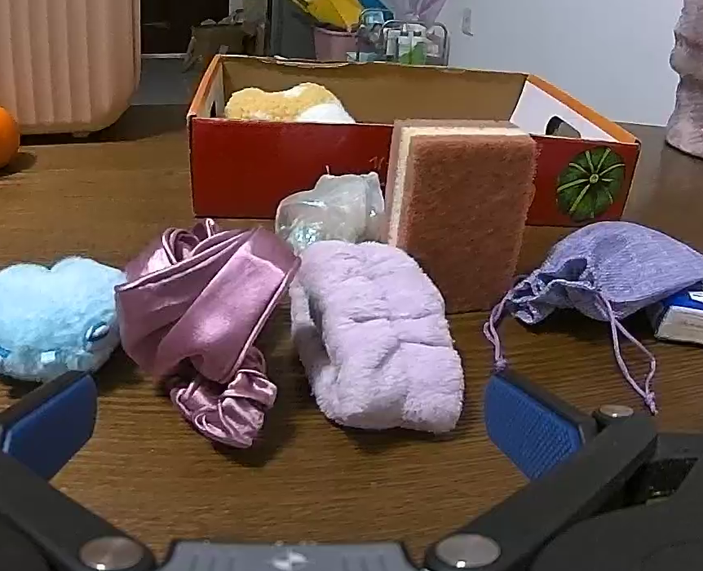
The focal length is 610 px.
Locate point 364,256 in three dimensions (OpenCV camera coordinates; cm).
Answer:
(0.6, -1.3, 28.6)

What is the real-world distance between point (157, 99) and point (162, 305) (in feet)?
11.237

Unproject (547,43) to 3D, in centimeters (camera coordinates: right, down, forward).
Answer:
(51.8, -60.7, 143.0)

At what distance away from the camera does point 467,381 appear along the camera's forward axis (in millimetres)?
284

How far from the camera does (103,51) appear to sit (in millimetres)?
476

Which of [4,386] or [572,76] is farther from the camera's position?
[572,76]

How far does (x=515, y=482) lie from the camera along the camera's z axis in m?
0.231

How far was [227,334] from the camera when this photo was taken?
0.220 meters

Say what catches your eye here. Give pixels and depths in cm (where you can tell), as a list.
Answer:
- red box [262, 167]: 38.8 cm
- yellow plush [288, 105]
- small blue-white packet [691, 321]: 30.9 cm
- clear crumpled bag [324, 211]

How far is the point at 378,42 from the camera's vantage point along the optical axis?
2033mm

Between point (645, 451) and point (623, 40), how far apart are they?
50.35 inches

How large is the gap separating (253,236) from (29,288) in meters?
0.106

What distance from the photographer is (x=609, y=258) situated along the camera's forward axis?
12.59 inches

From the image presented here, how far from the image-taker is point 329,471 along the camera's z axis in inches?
9.09

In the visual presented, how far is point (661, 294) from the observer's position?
310 mm

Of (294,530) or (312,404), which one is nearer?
(294,530)

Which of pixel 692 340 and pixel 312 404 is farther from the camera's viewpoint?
pixel 692 340

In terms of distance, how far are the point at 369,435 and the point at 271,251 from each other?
8.6 cm
